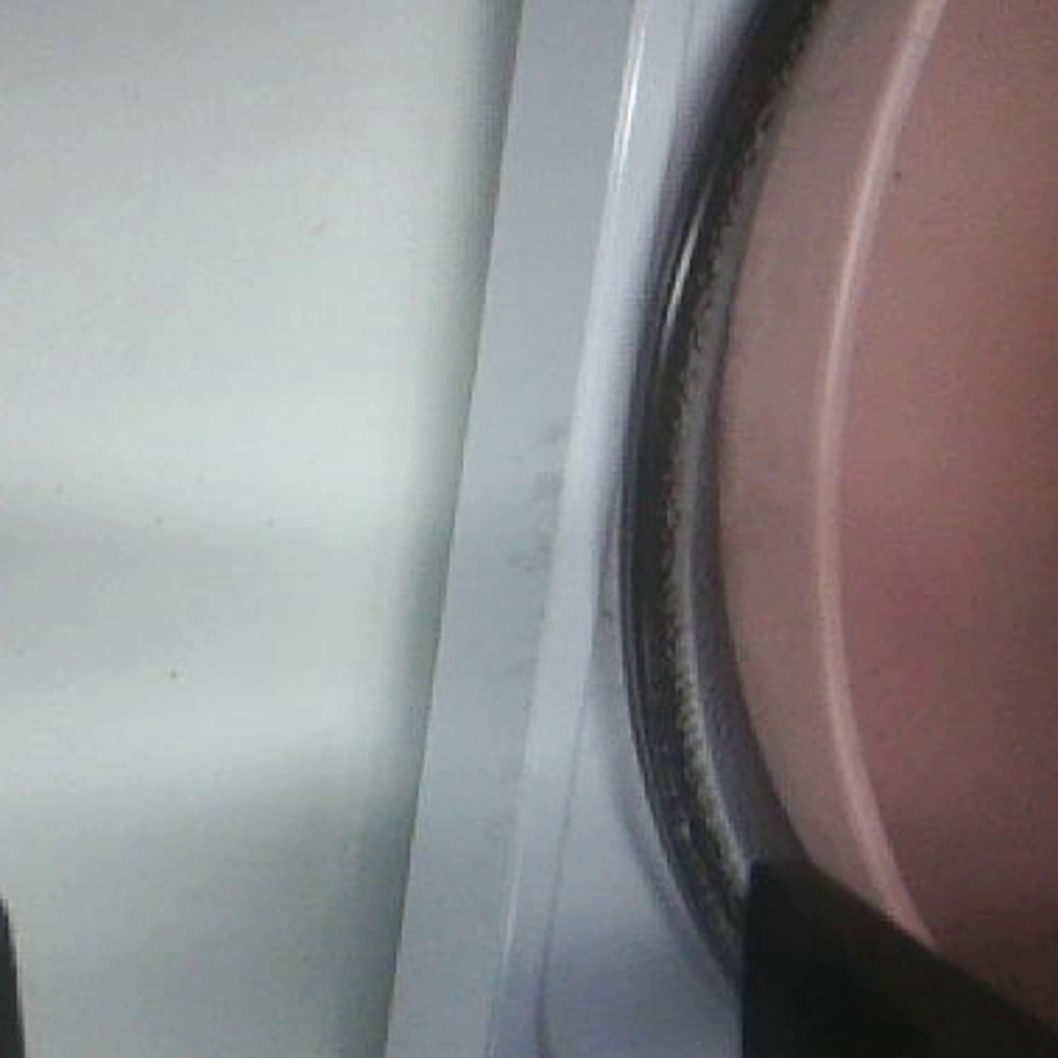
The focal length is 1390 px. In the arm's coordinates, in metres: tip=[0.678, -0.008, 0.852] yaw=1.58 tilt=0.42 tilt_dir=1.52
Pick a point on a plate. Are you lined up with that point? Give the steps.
Plate: pixel (981, 554)
Where the gripper would land: (67, 573)
Error right in the picture ≈ 0.121 m
Error up in the picture ≈ 0.005 m
Picture right, in the arm's axes = (cos(yaw), sin(yaw)) = (cos(1.58), sin(1.58)) = (-0.009, 1.000)
Picture up, in the arm's axes = (-sin(yaw), cos(yaw)) = (-1.000, -0.009)
Move = error right × picture right + error up × picture up = 0.121 × (-0.009, 1.000) + 0.005 × (-1.000, -0.009) = (-0.006, 0.121) m
Target = tip + move = (0.678, -0.008) + (-0.006, 0.121) = (0.672, 0.113) m
Distance to move = √((-0.006)² + 0.121²) = 0.121 m
Lined up (within 0.02 m)? 0.121 ≥ 0.02, so no
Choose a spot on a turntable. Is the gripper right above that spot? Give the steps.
Turntable: pixel (679, 632)
Where the gripper would land: (67, 573)
Error right in the picture ≈ 0.068 m
Error up in the picture ≈ 0.001 m
Picture right, in the arm's axes = (cos(yaw), sin(yaw)) = (cos(1.58), sin(1.58)) = (-0.009, 1.000)
Picture up, in the arm's axes = (-sin(yaw), cos(yaw)) = (-1.000, -0.009)
Move = error right × picture right + error up × picture up = 0.068 × (-0.009, 1.000) + 0.001 × (-1.000, -0.009) = (-0.002, 0.068) m
Target = tip + move = (0.678, -0.008) + (-0.002, 0.068) = (0.676, 0.060) m
Distance to move = √((-0.002)² + 0.068²) = 0.068 m
Lined up (within 0.02 m)? 0.068 ≥ 0.02, so no
